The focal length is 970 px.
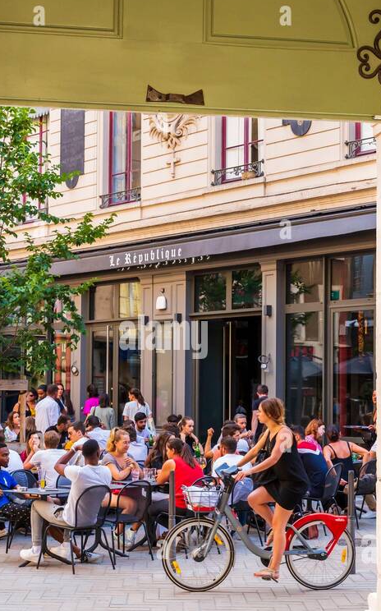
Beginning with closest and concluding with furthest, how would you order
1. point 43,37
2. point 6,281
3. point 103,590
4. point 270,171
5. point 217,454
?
point 43,37 → point 103,590 → point 217,454 → point 6,281 → point 270,171

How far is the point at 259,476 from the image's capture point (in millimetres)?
8674

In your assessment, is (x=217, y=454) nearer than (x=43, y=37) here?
No

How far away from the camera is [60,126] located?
70.7 ft

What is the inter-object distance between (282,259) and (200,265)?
2.08 meters

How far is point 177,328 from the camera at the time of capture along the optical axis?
60.9 feet

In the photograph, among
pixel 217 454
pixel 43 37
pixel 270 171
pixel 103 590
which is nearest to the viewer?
pixel 43 37

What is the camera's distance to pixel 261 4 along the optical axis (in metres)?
4.67

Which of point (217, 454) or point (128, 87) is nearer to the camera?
point (128, 87)

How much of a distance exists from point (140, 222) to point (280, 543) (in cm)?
1137

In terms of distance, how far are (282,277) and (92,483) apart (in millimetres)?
8250

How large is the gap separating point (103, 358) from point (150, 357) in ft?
5.51

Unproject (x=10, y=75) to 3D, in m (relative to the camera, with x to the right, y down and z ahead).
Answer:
(-0.82, -1.04, 4.44)

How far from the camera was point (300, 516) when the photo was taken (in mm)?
9153

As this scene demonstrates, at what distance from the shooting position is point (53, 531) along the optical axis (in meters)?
9.73

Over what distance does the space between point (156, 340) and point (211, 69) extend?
14605 millimetres

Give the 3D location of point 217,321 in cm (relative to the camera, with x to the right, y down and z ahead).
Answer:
(49, 30, 1794)

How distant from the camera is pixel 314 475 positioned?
10451 mm

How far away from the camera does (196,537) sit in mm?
8472

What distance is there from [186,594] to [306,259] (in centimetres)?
880

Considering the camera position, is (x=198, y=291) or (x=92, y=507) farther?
(x=198, y=291)

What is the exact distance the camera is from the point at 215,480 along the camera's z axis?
899 centimetres

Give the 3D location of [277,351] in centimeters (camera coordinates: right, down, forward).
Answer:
(148, 79, 1639)
